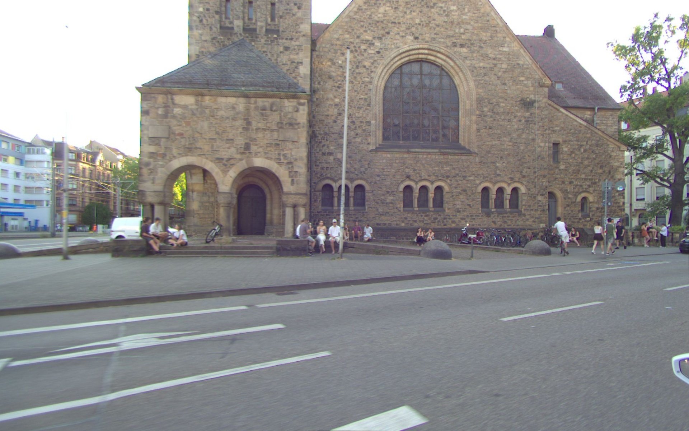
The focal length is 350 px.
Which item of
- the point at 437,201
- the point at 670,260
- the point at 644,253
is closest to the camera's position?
the point at 670,260

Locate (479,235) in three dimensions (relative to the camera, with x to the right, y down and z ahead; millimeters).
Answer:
(7769, 976, 20680)

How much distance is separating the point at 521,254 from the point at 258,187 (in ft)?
48.8

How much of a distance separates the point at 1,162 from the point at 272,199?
277 ft

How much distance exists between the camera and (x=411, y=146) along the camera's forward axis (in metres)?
23.2

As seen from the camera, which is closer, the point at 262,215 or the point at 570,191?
the point at 262,215

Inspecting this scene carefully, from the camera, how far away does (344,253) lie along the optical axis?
46.5 ft

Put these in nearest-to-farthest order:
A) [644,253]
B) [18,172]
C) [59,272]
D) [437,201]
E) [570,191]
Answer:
1. [59,272]
2. [644,253]
3. [437,201]
4. [570,191]
5. [18,172]

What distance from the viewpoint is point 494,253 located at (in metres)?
16.5

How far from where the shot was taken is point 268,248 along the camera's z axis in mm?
13861

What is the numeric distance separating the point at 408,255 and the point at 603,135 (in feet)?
68.7

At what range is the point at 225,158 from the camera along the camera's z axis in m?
15.1

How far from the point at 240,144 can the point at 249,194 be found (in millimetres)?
6625

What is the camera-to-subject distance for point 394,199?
23.0 m

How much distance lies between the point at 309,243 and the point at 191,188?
992 cm

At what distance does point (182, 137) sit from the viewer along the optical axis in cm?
1488

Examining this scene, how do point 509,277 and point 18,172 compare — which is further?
point 18,172

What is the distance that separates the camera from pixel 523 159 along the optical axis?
23.9 meters

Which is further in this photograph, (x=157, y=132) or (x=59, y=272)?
(x=157, y=132)

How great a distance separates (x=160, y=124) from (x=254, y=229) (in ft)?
27.1

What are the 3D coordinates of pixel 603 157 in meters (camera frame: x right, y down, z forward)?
(18.50, -4.21, 25.53)

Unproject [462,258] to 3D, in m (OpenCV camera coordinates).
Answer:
(4.57, 1.54, 13.98)

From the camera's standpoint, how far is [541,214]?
23.9 metres
